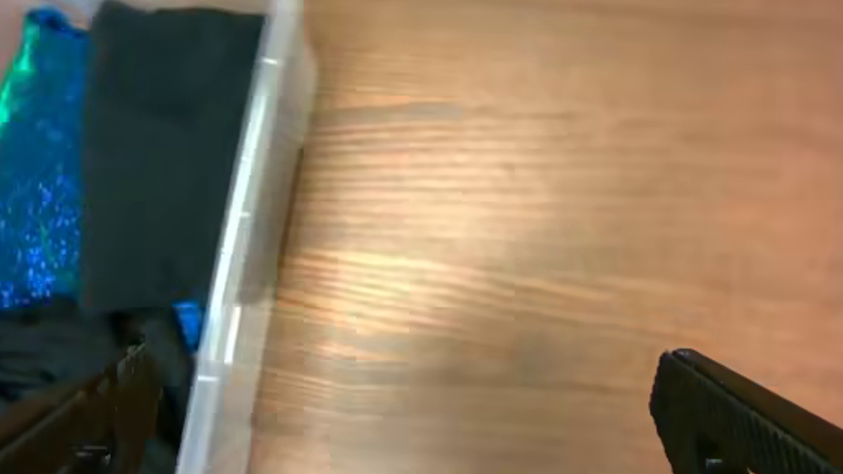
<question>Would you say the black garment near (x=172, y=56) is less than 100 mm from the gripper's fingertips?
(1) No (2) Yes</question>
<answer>(1) No</answer>
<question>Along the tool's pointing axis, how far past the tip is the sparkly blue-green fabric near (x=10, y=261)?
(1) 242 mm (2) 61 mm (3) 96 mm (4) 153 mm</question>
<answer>(1) 242 mm</answer>
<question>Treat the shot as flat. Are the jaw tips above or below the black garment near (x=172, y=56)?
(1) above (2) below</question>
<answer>(2) below</answer>
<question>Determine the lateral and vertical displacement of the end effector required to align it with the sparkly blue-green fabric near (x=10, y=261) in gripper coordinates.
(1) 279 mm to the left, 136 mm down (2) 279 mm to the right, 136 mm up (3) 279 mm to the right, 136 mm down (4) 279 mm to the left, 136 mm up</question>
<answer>(1) 279 mm to the left, 136 mm down</answer>
